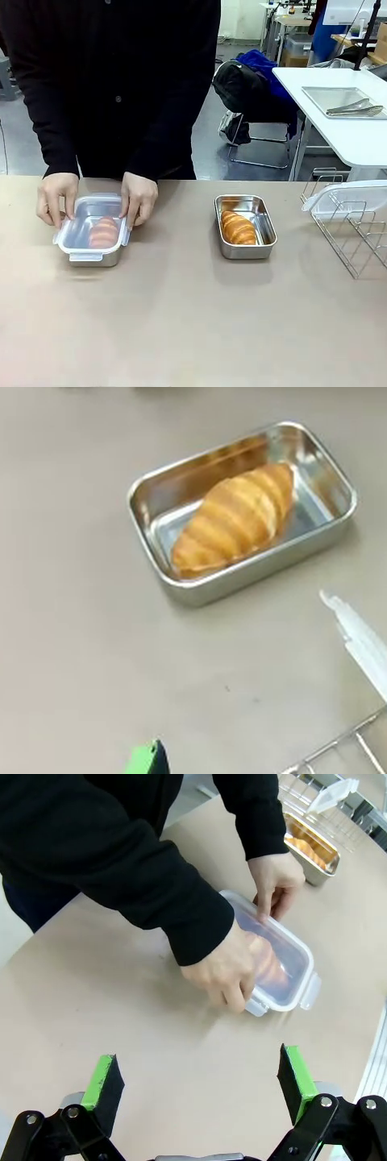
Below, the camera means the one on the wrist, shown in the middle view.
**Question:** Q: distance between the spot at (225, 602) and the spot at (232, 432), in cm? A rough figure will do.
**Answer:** Around 20 centimeters, point to point.

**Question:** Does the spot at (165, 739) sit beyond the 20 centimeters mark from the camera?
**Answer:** Yes.

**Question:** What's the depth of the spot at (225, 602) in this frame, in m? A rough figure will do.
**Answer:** Somewhere near 0.52 meters.

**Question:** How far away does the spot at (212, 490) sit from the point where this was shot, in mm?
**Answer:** It's about 525 millimeters away.

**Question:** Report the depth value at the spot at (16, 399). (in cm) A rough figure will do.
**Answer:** I'd say 69 centimeters.

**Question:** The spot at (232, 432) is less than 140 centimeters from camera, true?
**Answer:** Yes.

